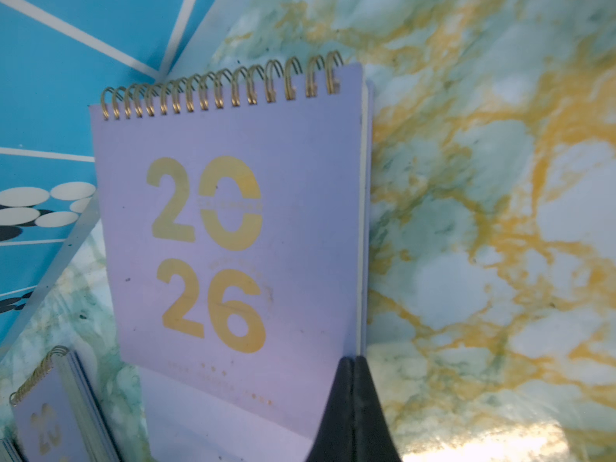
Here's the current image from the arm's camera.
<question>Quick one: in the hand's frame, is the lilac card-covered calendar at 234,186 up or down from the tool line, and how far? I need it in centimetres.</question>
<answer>Up: 5.5 centimetres</answer>
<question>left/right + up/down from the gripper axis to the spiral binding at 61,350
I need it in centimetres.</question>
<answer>Left: 23.5 centimetres, then down: 9.5 centimetres</answer>
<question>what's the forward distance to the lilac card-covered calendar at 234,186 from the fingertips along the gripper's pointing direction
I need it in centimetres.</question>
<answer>3.2 centimetres</answer>
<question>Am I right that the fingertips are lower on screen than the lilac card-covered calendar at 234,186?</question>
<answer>Yes</answer>
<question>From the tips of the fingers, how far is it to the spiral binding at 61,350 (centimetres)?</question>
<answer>26.7 centimetres</answer>
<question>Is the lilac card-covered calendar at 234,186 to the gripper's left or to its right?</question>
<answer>Left</answer>
